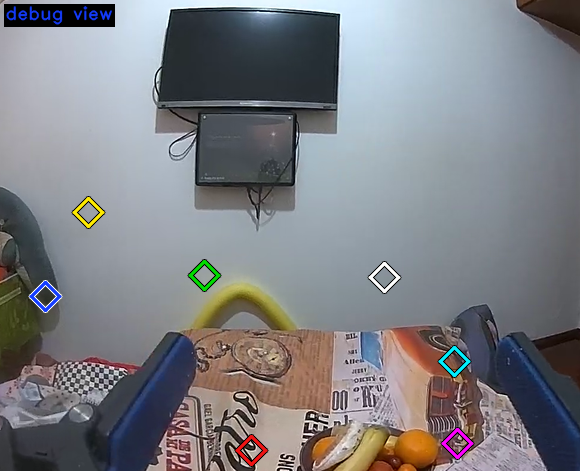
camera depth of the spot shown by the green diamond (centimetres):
151.6
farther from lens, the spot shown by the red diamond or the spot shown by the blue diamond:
spot shown by the blue diamond
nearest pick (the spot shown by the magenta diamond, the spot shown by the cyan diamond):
spot shown by the magenta diamond
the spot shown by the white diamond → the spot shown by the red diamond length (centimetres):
121.6
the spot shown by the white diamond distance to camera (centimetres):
160.2
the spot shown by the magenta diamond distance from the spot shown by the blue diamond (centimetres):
162.4
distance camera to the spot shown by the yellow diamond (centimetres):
142.0
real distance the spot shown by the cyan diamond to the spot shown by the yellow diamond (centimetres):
146.7
